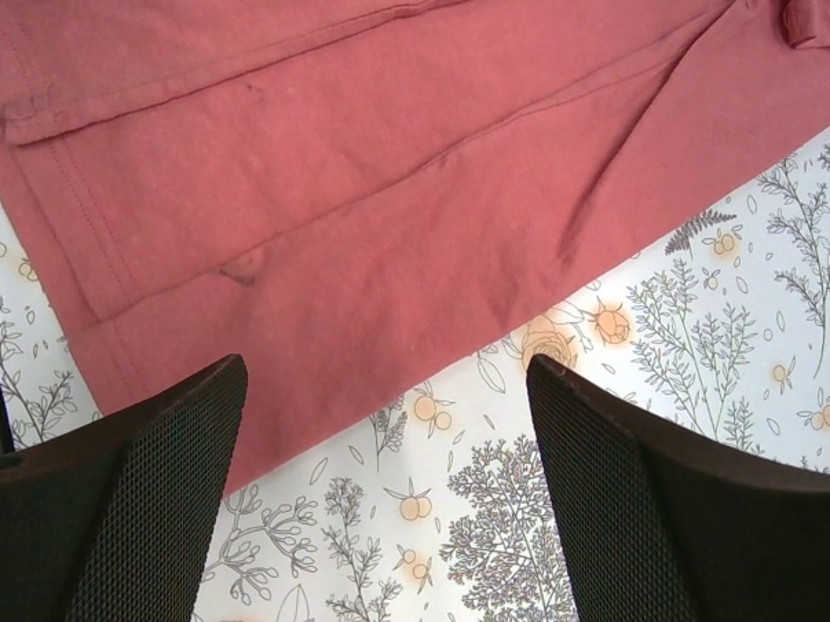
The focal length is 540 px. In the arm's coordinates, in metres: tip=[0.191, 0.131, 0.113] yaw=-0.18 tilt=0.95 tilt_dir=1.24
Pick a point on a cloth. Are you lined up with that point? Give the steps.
Cloth: at (565, 102)
Going straight down, the gripper lands at: (342, 352)
Gap right in the picture ≈ 0.111 m
Gap up in the picture ≈ 0.125 m
Picture right, in the arm's axes = (cos(yaw), sin(yaw)) = (cos(-0.18), sin(-0.18)) = (0.984, -0.179)
Picture up, in the arm's axes = (-sin(yaw), cos(yaw)) = (0.179, 0.984)
Move = gap right · picture right + gap up · picture up = 0.111 · (0.984, -0.179) + 0.125 · (0.179, 0.984) = (0.132, 0.103) m
Goal = tip + move = (0.191, 0.131) + (0.132, 0.103) = (0.323, 0.234) m
Length of the move = √(0.132² + 0.103²) = 0.167 m
Lined up (within 0.02 m)? 0.167 ≥ 0.02, so no
